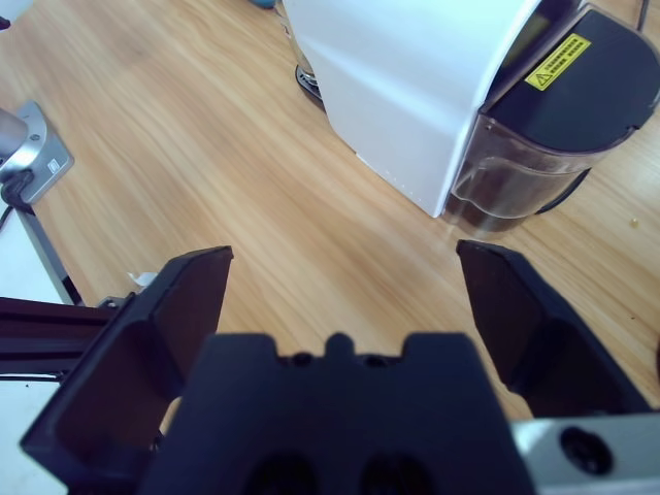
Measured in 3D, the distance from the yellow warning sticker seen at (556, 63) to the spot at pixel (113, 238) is 49.6 cm.
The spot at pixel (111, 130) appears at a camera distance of 45.6 cm.
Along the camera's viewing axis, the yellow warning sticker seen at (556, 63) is 17.3 cm out.
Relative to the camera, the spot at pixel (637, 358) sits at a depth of 27.4 cm.
